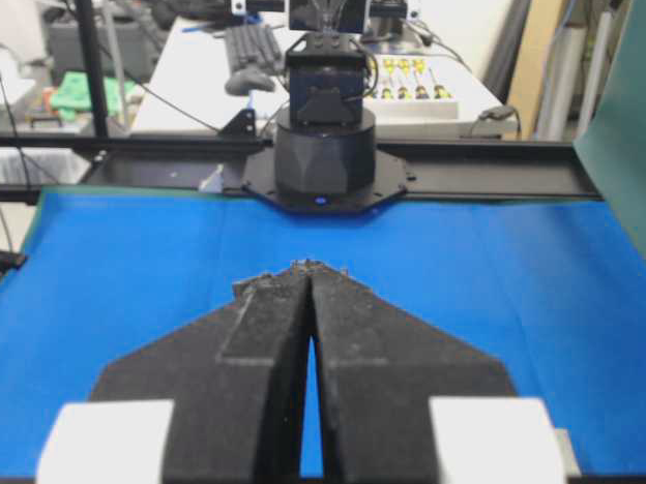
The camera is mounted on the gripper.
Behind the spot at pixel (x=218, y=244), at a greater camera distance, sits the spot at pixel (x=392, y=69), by sixty-five centimetres.
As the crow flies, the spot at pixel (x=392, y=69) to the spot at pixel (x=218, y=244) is seventy-eight centimetres.
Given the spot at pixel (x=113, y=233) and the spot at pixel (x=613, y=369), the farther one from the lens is the spot at pixel (x=113, y=233).
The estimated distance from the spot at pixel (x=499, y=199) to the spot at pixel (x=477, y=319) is twenty-six centimetres.
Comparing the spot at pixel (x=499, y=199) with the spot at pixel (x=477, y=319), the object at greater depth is the spot at pixel (x=499, y=199).
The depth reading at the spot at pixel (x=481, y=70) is two hundred ninety-six centimetres.
